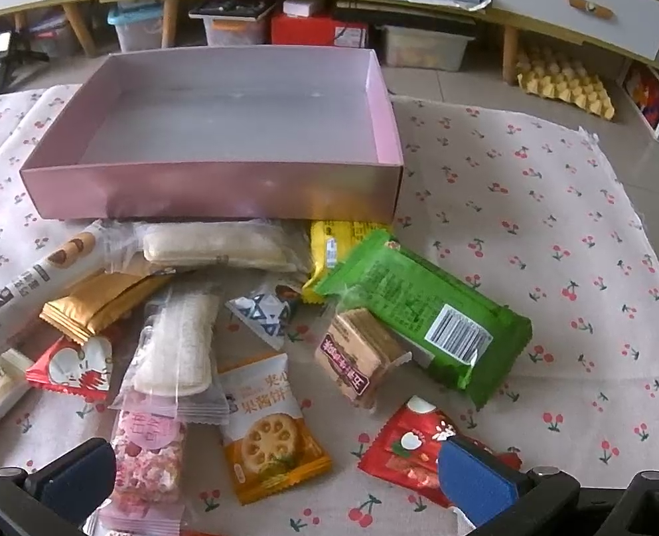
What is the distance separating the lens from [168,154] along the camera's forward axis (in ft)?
1.230

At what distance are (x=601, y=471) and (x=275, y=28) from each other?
1120 mm

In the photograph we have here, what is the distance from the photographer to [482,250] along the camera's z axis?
1.132 feet

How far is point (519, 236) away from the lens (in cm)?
35.8

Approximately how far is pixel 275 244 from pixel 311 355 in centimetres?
7.3

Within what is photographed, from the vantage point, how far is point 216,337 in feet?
0.905

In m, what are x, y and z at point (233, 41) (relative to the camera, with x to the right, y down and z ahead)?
(-0.225, -0.574, 1.139)

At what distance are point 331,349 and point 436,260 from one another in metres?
0.117

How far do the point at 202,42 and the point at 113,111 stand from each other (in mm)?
908

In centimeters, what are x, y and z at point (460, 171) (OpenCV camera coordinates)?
(11.0, -8.2, 40.2)

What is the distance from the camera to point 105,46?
1.183 m

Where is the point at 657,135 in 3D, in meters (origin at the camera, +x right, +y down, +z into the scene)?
(0.916, -0.388, 1.126)

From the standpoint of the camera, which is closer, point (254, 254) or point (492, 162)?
point (254, 254)

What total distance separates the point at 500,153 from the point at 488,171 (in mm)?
35

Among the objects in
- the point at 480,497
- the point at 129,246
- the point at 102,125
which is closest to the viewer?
the point at 480,497

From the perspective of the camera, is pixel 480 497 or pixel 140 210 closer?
pixel 480 497

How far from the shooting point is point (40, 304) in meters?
0.253

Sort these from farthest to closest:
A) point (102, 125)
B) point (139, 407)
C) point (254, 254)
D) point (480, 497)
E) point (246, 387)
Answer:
point (102, 125) → point (254, 254) → point (246, 387) → point (139, 407) → point (480, 497)

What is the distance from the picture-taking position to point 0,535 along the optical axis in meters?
0.064

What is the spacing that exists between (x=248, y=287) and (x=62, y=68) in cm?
121.8

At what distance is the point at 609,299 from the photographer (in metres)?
0.320

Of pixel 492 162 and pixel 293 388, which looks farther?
pixel 492 162

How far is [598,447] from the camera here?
25.2 centimetres
